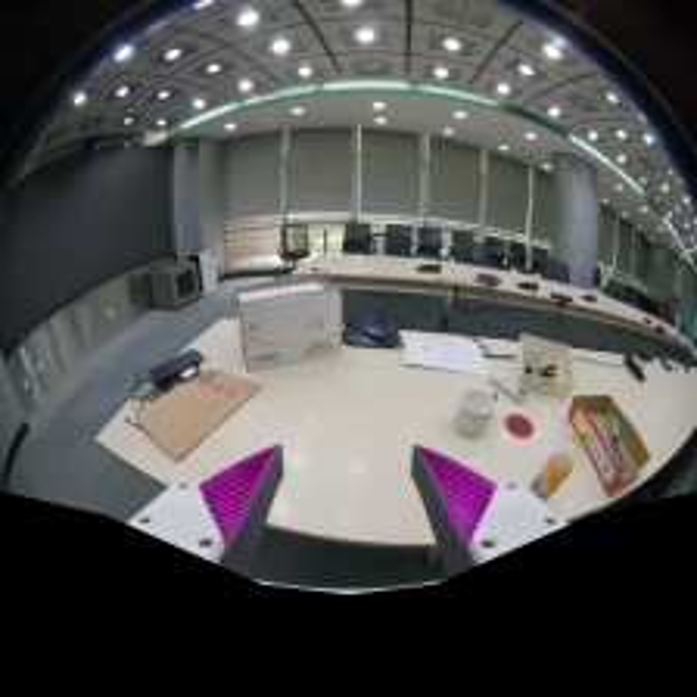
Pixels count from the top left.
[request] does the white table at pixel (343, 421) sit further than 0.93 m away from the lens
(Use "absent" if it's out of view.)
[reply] No
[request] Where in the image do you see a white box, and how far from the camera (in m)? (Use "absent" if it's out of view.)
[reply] (287, 322), 0.79 m
